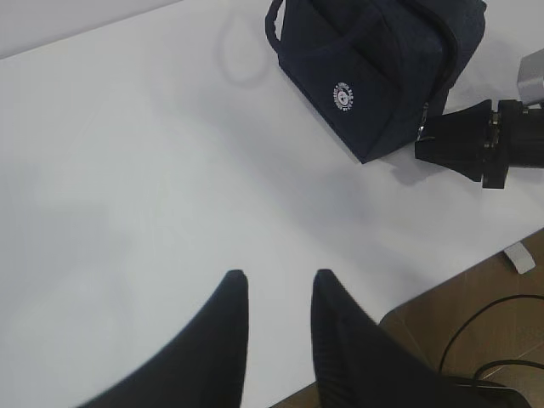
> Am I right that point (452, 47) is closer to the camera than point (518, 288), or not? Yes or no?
yes
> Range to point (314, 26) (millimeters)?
approximately 493 mm
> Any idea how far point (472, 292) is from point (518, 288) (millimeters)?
approximately 134 mm
